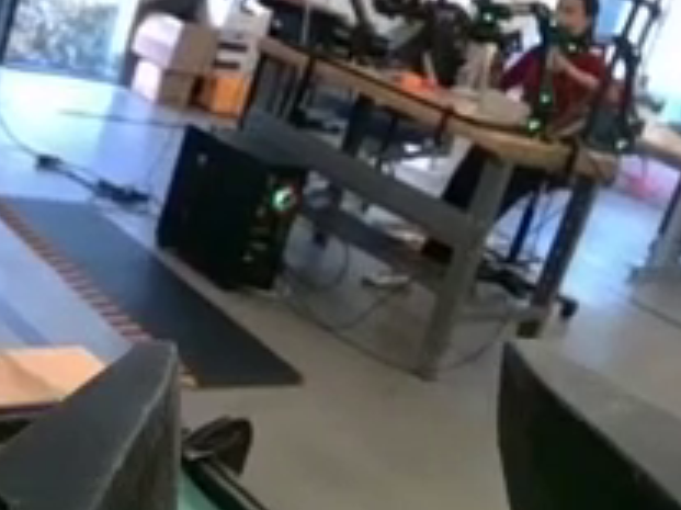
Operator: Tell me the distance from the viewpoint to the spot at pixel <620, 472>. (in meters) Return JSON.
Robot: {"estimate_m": 0.081}
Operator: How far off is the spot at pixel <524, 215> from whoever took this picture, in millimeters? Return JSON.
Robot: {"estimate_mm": 3854}
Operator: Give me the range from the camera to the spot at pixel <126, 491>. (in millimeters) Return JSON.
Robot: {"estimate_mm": 78}
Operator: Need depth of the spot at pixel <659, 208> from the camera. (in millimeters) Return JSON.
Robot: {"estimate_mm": 5967}
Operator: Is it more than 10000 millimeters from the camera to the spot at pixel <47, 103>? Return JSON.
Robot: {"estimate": false}
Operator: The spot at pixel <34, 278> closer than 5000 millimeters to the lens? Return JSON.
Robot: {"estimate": true}
